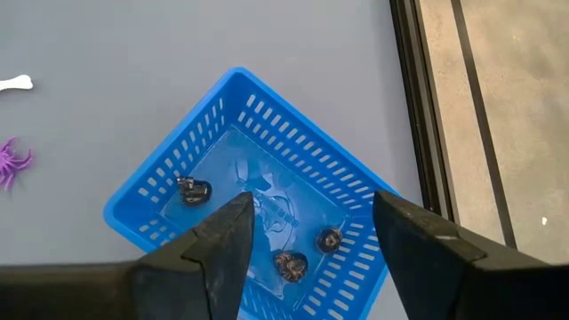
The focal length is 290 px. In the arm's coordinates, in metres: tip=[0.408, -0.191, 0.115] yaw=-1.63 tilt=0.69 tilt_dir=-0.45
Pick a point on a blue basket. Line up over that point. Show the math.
Blue basket: pixel (245, 145)
Going straight down, the gripper lands at: (251, 225)
Offset right in the picture ≈ -0.008 m
Offset up in the picture ≈ 0.060 m
Picture right, in the arm's axes = (cos(yaw), sin(yaw)) = (cos(-1.63), sin(-1.63)) = (-0.059, -0.998)
Picture up, in the arm's axes = (-sin(yaw), cos(yaw)) = (0.998, -0.059)
Move = offset right × picture right + offset up × picture up = -0.008 × (-0.059, -0.998) + 0.060 × (0.998, -0.059) = (0.060, 0.004) m
Goal = tip + move = (0.408, -0.191) + (0.060, 0.004) = (0.468, -0.187) m
Distance to move = √(0.060² + 0.004²) = 0.060 m
Lined up to begin with (within 0.02 m)? 0.060 ≥ 0.02, so no
